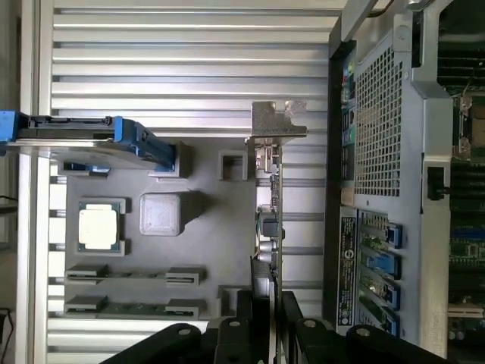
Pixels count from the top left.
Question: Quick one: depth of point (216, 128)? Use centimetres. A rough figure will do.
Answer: 35 centimetres

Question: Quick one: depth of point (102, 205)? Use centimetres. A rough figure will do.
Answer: 33 centimetres

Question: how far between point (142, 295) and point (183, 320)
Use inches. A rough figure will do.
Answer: 2 inches

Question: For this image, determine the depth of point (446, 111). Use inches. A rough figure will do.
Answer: 7 inches

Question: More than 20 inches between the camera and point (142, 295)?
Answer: no

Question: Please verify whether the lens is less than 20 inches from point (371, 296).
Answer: yes

